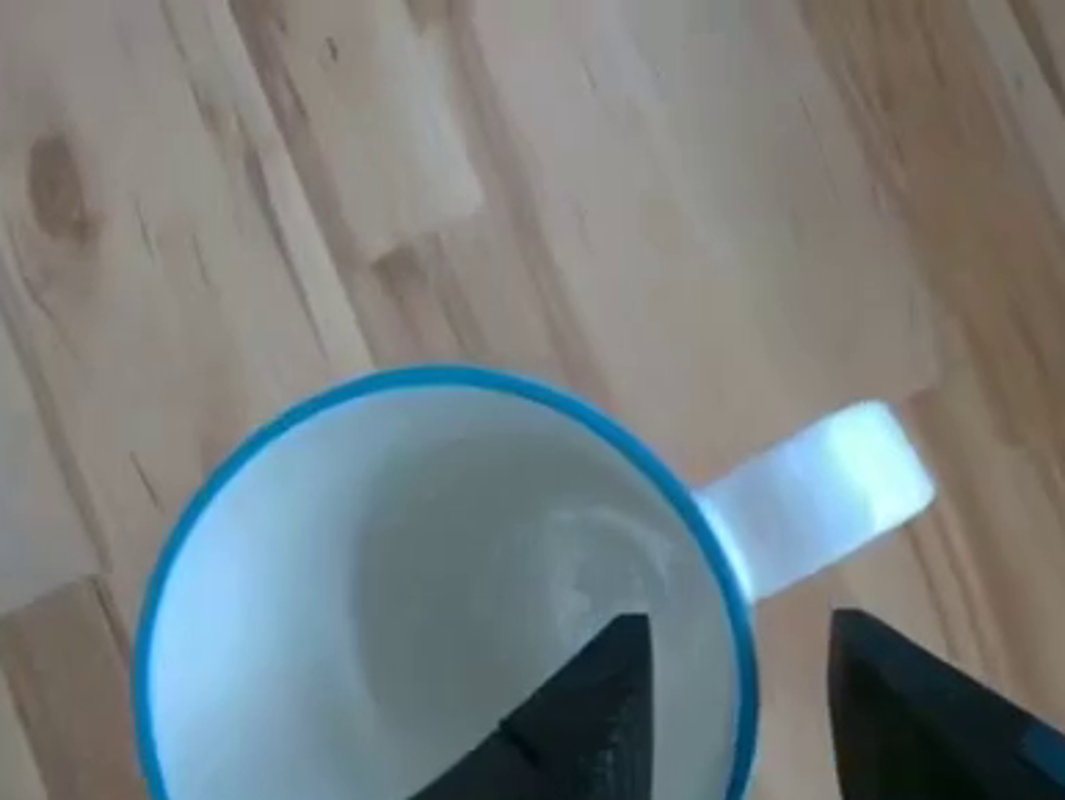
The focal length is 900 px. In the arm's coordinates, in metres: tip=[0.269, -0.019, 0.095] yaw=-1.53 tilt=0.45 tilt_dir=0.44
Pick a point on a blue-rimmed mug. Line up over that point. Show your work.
Blue-rimmed mug: pixel (302, 569)
Where the gripper would land: (786, 600)
Error right in the image ~ -0.071 m
Error up in the image ~ 0.009 m
Image right, in the arm's axes = (cos(yaw), sin(yaw)) = (cos(-1.53), sin(-1.53)) = (0.041, -0.999)
Image up, in the arm's axes = (-sin(yaw), cos(yaw)) = (0.999, 0.041)
Move = error right * image right + error up * image up = -0.071 * (0.041, -0.999) + 0.009 * (0.999, 0.041) = (0.006, 0.071) m
Goal = tip + move = (0.269, -0.019) + (0.006, 0.071) = (0.275, 0.052) m
Distance to move = sqrt(0.006**2 + 0.071**2) = 0.071 m
Lined up before moving (within 0.02 m)? 0.071 >= 0.02, so no
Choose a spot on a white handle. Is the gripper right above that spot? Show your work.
White handle: pixel (829, 486)
Where the gripper would land: (786, 600)
Error right in the image ~ 0.010 m
Error up in the image ~ 0.021 m
Image right, in the arm's axes = (cos(yaw), sin(yaw)) = (cos(-1.53), sin(-1.53)) = (0.041, -0.999)
Image up, in the arm's axes = (-sin(yaw), cos(yaw)) = (0.999, 0.041)
Move = error right * image right + error up * image up = 0.010 * (0.041, -0.999) + 0.021 * (0.999, 0.041) = (0.021, -0.009) m
Goal = tip + move = (0.269, -0.019) + (0.021, -0.009) = (0.290, -0.028) m
Distance to move = sqrt(0.021**2 + (-0.009)**2) = 0.023 m
Lined up (within 0.02 m)? 0.023 >= 0.02, so no
